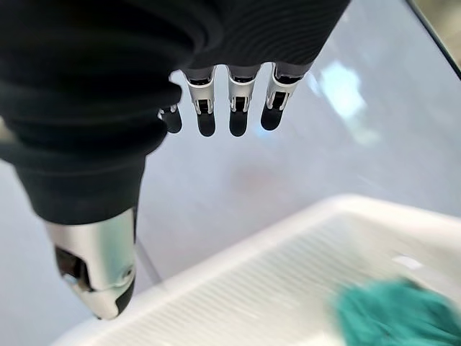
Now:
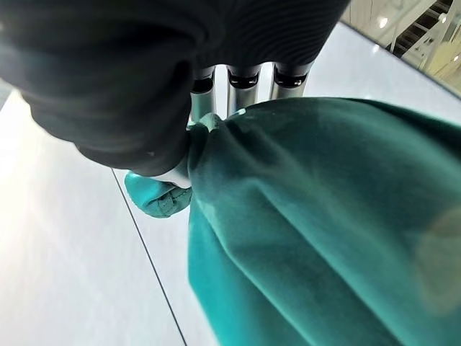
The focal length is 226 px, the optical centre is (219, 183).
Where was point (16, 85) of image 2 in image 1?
out of view
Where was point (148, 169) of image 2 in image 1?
moved
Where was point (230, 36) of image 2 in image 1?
on the gripper
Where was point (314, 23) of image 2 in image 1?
on the gripper
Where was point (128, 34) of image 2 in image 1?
on the gripper
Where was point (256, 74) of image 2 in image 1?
on the gripper
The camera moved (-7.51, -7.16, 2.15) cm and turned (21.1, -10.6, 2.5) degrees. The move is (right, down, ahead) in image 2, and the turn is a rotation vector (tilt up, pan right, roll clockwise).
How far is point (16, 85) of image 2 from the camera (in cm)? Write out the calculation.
Match in image 1: out of view, so can't triangulate
Estimated depth ≈ 5.2 cm
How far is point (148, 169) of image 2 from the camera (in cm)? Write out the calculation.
Match in image 1: it moved, so can't triangulate
Estimated depth ≈ 8.3 cm
